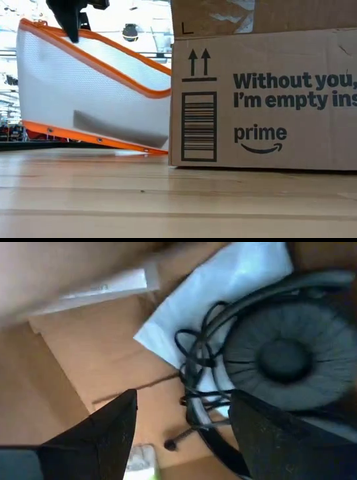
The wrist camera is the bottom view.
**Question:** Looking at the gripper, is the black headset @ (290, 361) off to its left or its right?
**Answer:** Right.

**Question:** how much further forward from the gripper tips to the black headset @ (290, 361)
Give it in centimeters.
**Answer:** About 8.1 cm.

